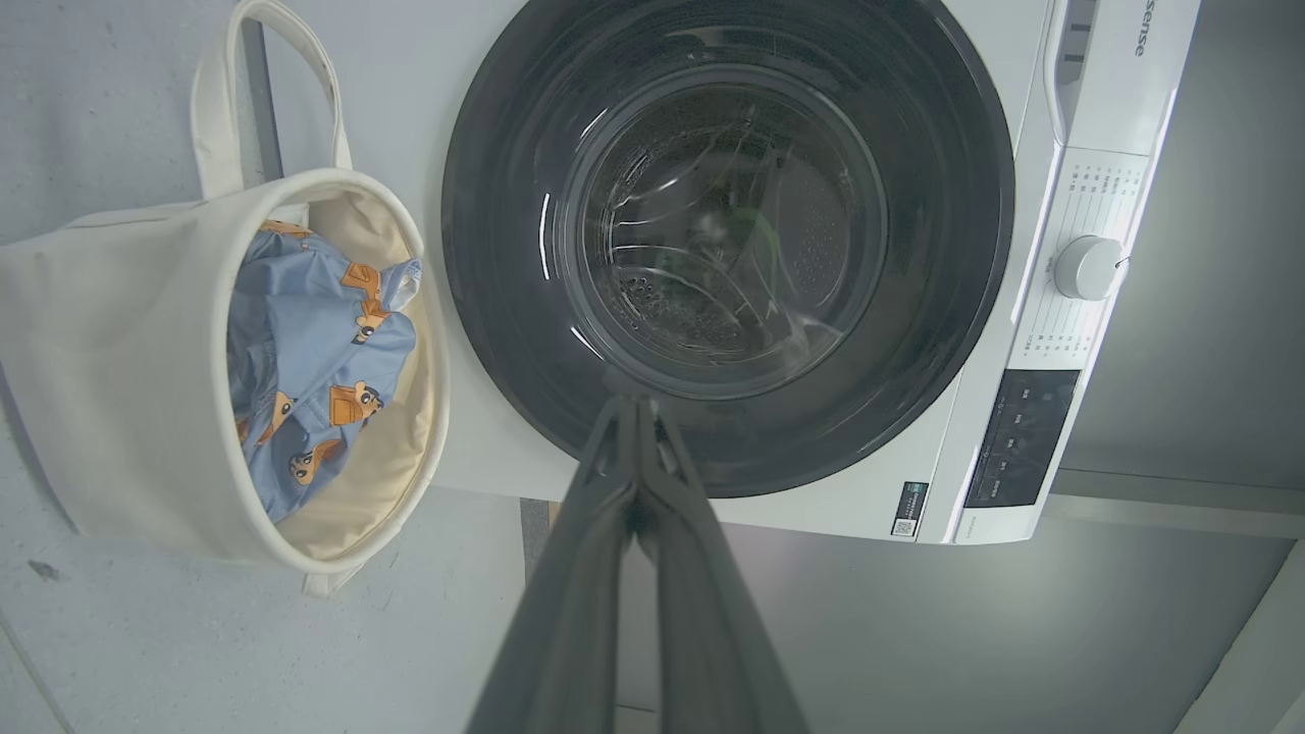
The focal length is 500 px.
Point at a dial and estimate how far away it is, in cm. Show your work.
Position in the image: (1094, 263)
Endpoints: (1056, 262), (1126, 274)
Size in pixels = sqrt((1126 - 1056)**2 + (274 - 262)**2) = 71 px
Real size ~ 6.2 cm
Depth = focal length * real size / size in pixels = 500 * 6.2 / 71 = 43.7 cm
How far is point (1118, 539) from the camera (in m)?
1.078
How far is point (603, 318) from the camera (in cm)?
53.1
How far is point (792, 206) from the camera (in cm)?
47.8
